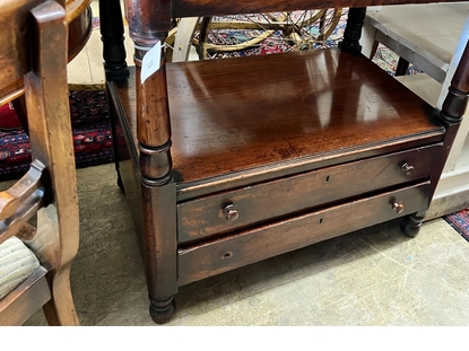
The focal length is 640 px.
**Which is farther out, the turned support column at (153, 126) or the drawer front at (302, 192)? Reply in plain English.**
Given the turned support column at (153, 126) and the drawer front at (302, 192), the farther one from the lens is the drawer front.

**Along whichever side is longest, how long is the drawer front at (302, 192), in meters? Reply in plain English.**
End to end, the drawer front at (302, 192) spans about 0.569 m.

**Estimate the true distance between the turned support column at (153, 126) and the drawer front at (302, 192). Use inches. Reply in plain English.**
A string stretched from the turned support column at (153, 126) to the drawer front at (302, 192) would measure 14.9 in.

